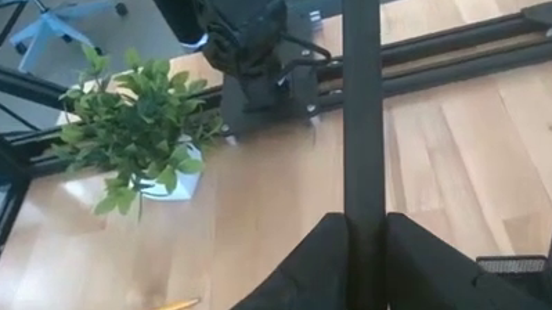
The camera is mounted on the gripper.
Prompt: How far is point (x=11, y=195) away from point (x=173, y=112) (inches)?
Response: approx. 12.3 in

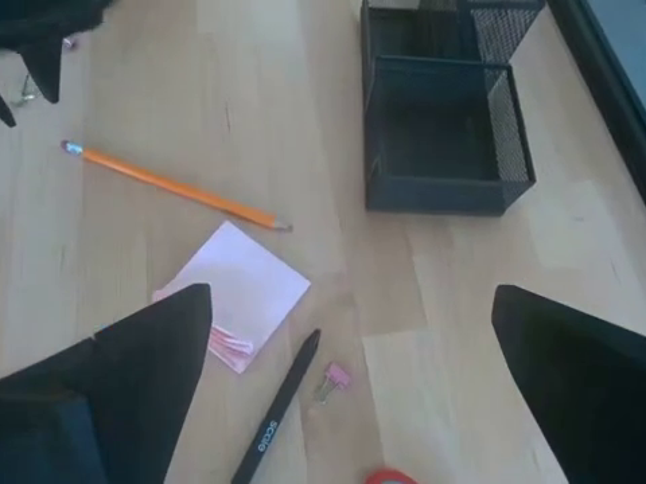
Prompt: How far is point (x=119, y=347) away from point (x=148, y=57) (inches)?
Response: approx. 14.5 in

